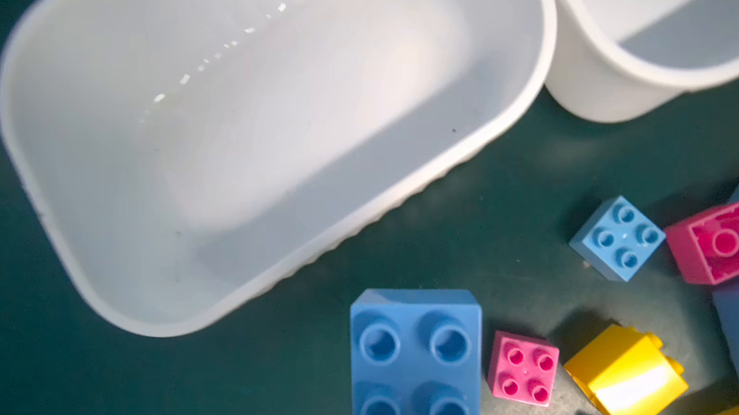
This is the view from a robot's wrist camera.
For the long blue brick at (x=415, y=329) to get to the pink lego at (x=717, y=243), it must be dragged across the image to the right.
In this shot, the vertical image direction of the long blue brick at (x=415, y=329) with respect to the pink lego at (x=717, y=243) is down.
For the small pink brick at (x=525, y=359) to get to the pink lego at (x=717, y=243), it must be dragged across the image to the right.
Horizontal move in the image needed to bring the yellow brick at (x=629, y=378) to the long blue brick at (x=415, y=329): left.
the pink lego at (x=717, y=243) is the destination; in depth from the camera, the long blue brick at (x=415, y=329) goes farther
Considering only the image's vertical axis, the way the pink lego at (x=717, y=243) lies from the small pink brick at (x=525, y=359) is up.
